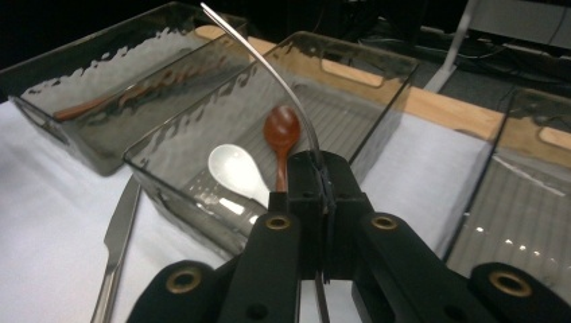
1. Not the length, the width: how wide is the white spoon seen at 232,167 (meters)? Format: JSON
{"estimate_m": 0.04}
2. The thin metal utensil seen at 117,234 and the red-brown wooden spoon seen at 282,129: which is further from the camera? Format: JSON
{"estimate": "red-brown wooden spoon"}
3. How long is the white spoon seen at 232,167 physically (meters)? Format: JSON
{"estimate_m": 0.06}
